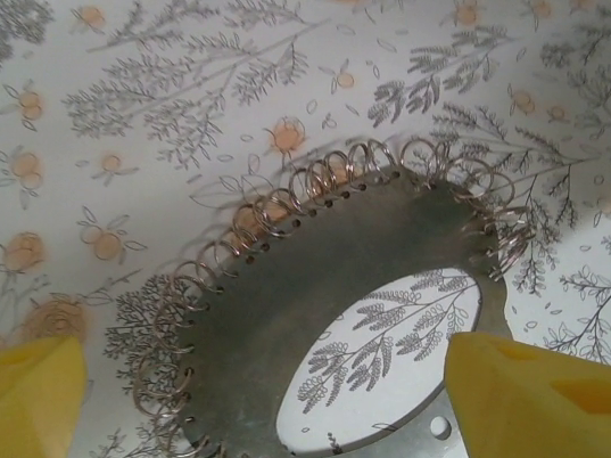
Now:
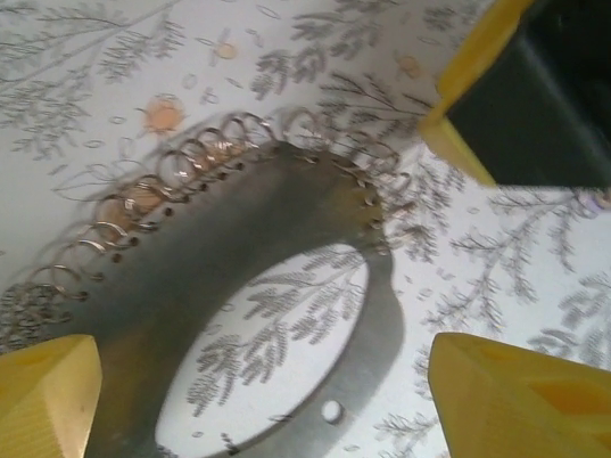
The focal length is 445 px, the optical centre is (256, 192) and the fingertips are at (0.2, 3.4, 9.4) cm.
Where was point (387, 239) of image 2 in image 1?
[499, 268]
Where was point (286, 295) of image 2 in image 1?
[392, 311]
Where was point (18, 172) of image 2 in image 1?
[162, 179]
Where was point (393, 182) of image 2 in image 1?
[505, 213]
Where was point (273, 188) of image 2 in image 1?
[392, 209]
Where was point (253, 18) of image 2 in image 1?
[371, 51]
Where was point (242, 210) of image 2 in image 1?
[362, 227]
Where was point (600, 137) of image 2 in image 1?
out of view
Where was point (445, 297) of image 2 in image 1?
[553, 332]
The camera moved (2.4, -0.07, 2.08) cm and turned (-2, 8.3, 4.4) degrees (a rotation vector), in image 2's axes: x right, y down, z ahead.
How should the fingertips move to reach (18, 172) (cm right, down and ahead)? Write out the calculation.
Same point in image 1: (162, 179)
Lens distortion: small
With the camera's turn undone = (162, 179) rotated by (2, -8.3, -4.4) degrees = (91, 173)
Disparity in x = 91 - 18 = 73 px
Pixels from centre = 91 - 256 = -165 px
Depth = (focal length * move right - pixels from centre * move ahead) / disparity = (445 * 2.4 - (-165) * 2.08) / 73 = (1068 - (-343.2)) / 73 = 1411.2 / 73 = 19.3 cm
Right of the camera = (x - centre x) * depth / focal length = (18 - 256) * 19.3 / 445 = -10.3 cm
Down from the camera = (y - centre y) * depth / focal length = (172 - 192) * 19.3 / 445 = -0.9 cm
From the fingertips = (right, down, depth) - fingertips = (-10.3, -0.9, 19.3) - (0.2, 3.4, 9.4) = (-10.5, -4.3, 9.9) cm
Between the fingers? no
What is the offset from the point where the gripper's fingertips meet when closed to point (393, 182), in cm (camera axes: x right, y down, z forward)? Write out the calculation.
Same point in image 1: (505, 213)
Lens distortion: small
With the camera's turn undone = (505, 213) rotated by (2, -8.3, -4.4) degrees = (426, 181)
Disparity in x = 426 - 393 = 33 px
Pixels from centre = 426 - 256 = 170 px
Depth = (focal length * move right - pixels from centre * move ahead) / disparity = (445 * 2.4 - 170 * 2.08) / 33 = (1068 - 353.6) / 33 = 714.4 / 33 = 21.6 cm
Right of the camera = (x - centre x) * depth / focal length = (393 - 256) * 21.6 / 445 = 6.6 cm
Down from the camera = (y - centre y) * depth / focal length = (182 - 192) * 21.6 / 445 = -0.5 cm
From the fingertips = (right, down, depth) - fingertips = (6.6, -0.5, 21.6) - (0.2, 3.4, 9.4) = (6.4, -3.9, 12.2) cm
Between the fingers? no
